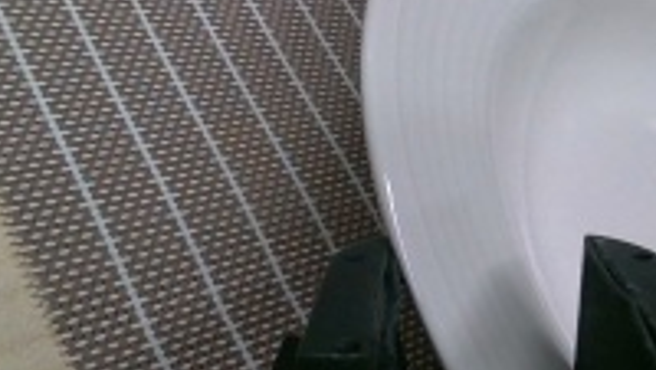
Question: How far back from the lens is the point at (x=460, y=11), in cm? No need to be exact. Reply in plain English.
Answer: The depth of the point at (x=460, y=11) is 14 centimeters.

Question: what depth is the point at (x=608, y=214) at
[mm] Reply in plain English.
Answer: The estimated depth of the point at (x=608, y=214) from the camera is 167 millimeters.

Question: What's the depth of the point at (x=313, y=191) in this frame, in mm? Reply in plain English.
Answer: From the lens, the point at (x=313, y=191) is about 147 millimeters away.

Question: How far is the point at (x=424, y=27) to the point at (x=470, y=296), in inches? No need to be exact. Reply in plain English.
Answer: Taking depth into account, the point at (x=424, y=27) and the point at (x=470, y=296) are 2 inches apart.

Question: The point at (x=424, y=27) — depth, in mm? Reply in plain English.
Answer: The camera is separated from the point at (x=424, y=27) by 125 millimeters.

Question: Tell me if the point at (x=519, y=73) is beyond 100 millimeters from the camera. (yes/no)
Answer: yes

